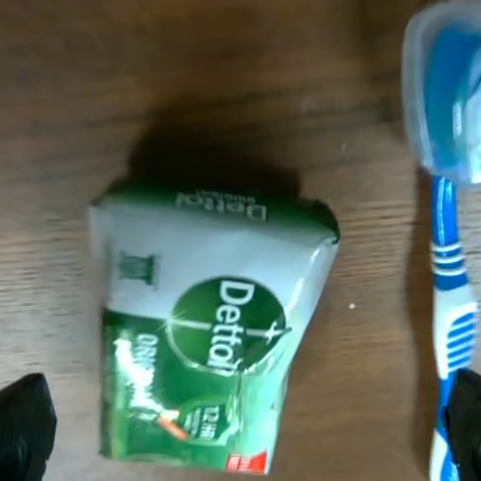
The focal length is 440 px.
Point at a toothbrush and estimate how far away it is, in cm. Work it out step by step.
Pixel: (456, 306)
Edge pixels: (434, 328), (476, 328)
Size in the image = 476 - 434 = 42 px
True size ≈ 1.3 cm
Depth = focal length · true size / size in the image = 440 · 1.3 / 42 = 13.6 cm
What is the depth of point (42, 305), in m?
0.135
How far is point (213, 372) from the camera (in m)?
0.107
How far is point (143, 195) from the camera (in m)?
0.094
